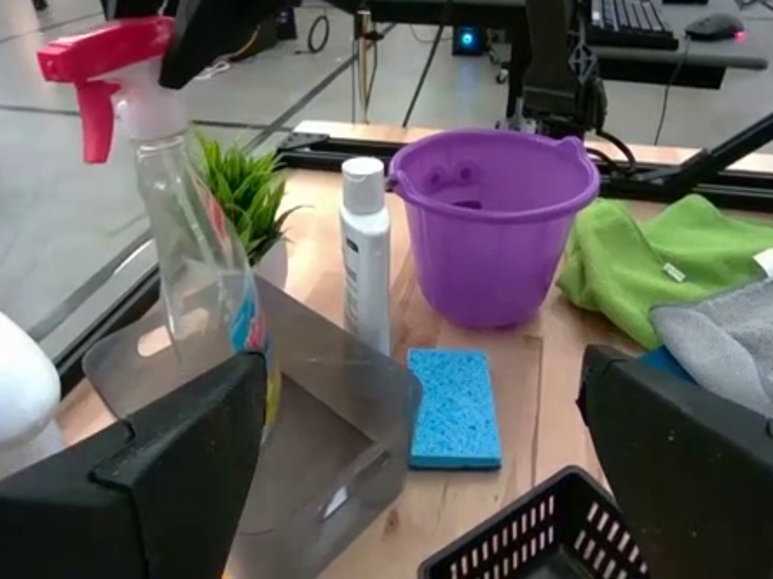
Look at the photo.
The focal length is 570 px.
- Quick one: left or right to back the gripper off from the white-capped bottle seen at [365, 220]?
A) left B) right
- B
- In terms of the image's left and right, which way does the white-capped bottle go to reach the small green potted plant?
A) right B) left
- B
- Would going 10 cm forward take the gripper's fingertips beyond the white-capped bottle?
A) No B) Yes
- A
